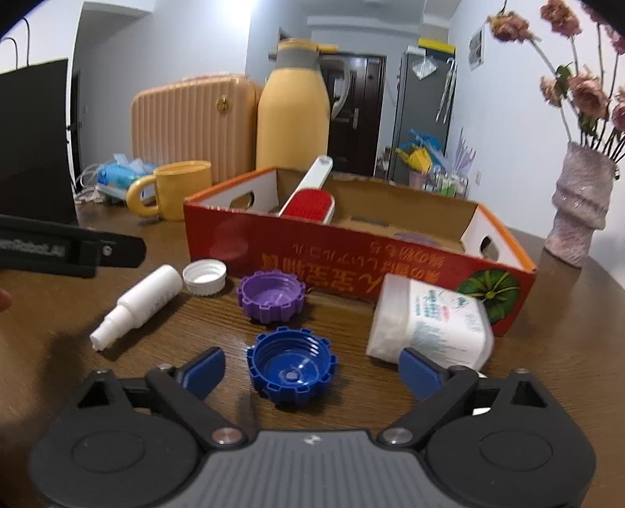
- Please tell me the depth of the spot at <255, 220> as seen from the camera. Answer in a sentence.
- Relative to the camera, the spot at <255, 220> sits at a depth of 0.238m.
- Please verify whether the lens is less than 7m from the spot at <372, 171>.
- yes
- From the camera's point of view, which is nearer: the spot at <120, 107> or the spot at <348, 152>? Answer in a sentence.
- In the comparison between the spot at <120, 107> and the spot at <348, 152>, the closer to the camera is the spot at <120, 107>.
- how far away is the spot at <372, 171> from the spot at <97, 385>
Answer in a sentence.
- In the real scene, the spot at <97, 385> and the spot at <372, 171> are separated by 4.793m, point to point.
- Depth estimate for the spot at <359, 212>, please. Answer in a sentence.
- The photo places the spot at <359, 212> at a depth of 0.438m.
